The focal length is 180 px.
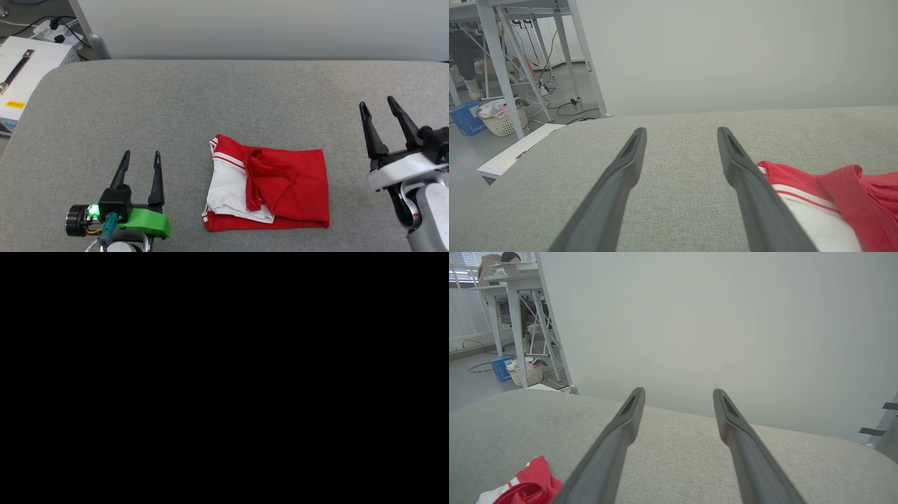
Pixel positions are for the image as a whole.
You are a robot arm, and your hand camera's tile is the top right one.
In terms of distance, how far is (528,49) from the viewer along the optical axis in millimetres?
2170

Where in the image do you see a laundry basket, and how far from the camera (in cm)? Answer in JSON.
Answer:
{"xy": [502, 119], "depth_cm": 110.1}

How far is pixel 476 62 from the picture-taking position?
176.4 cm

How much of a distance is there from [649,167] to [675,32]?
45.6cm

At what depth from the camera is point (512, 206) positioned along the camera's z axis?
258 mm

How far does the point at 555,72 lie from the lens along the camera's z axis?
266.1 centimetres

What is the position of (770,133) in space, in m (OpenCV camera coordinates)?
(0.189, 0.015, 0.346)

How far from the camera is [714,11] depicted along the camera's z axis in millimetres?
518

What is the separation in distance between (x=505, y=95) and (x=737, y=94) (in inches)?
43.65

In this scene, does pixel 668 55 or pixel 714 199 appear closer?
pixel 714 199

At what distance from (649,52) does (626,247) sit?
1.839 ft

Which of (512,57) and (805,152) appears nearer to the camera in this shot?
(805,152)

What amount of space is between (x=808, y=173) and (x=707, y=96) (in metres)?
0.456

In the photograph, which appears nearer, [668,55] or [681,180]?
[681,180]

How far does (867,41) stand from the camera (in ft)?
1.686

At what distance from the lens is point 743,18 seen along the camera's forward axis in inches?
20.47

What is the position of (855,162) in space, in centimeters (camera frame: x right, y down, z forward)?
(28.0, 5.7, 26.4)

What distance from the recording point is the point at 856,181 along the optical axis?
170mm
